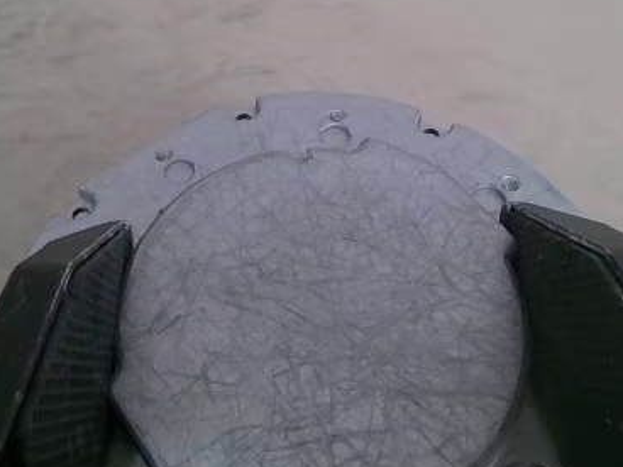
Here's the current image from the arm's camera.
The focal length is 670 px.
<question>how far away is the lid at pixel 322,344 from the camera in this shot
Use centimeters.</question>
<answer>The lid at pixel 322,344 sits about 9cm away.</answer>
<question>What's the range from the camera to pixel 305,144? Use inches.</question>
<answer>4in from the camera.</answer>
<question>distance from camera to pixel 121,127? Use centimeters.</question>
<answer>15cm, roughly.</answer>
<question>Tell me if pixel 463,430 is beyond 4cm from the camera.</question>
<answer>yes</answer>
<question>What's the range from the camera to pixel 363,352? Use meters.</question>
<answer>0.09m.</answer>
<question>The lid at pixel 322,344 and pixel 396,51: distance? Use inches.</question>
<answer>My estimate is 4in.</answer>
